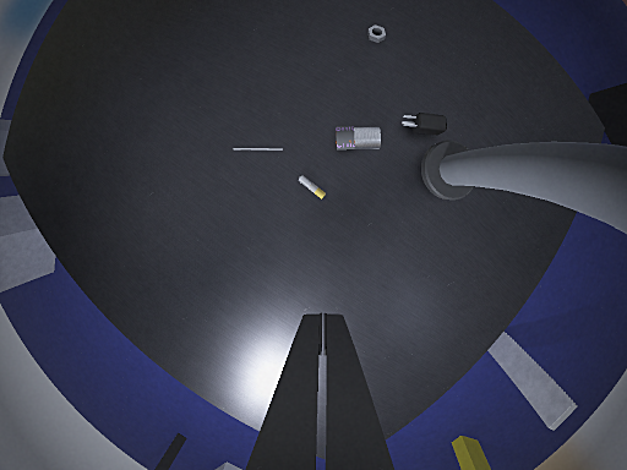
Looking at this photo, would you say the plug near x=428, y=123 is nearer to the camera than the spot at pixel x=321, y=159? Yes or no?
Answer: Yes.
Looking at this photo, would you say the spot at pixel x=565, y=278 is nearer to the camera than the nut near x=376, y=37? Yes or no?
Answer: No.
Give the depth of the spot at pixel x=383, y=115 relative to the camera. Answer in millimeters.
Answer: Around 348 mm.
Farther one, the spot at pixel x=105, y=332 or the battery near x=311, y=186?
Answer: The spot at pixel x=105, y=332.
How far does the camera sit from the spot at pixel x=386, y=135 (millimeters)?
Answer: Around 353 mm.
Is the camera more than 200 mm away from the spot at pixel x=326, y=77? Yes or no?
Answer: Yes.
I'd like the distance from the camera to the spot at pixel x=419, y=89. Answer in millimeters.
Answer: Around 335 mm.
